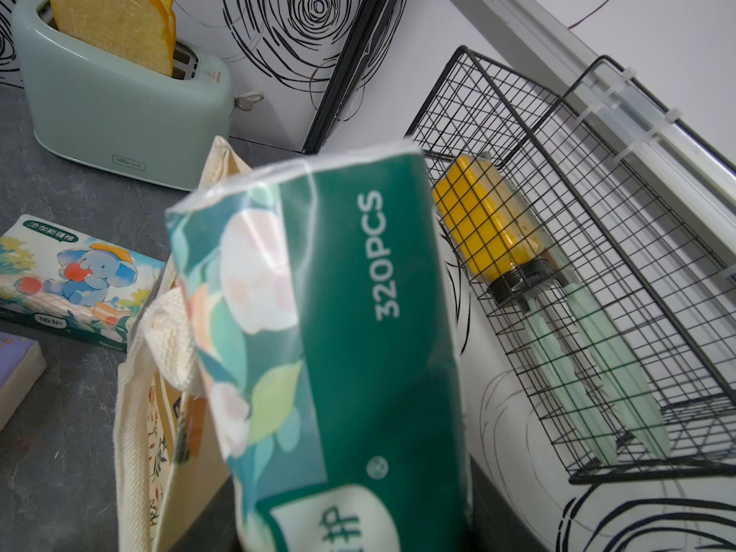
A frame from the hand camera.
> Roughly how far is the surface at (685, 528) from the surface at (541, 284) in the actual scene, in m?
0.270 m
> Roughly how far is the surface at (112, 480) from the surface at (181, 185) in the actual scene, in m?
0.364 m
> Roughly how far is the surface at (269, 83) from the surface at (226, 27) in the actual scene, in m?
0.113 m
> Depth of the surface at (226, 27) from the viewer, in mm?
527 mm
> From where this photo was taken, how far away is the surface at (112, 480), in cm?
28.3 cm
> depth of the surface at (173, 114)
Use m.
0.381 m
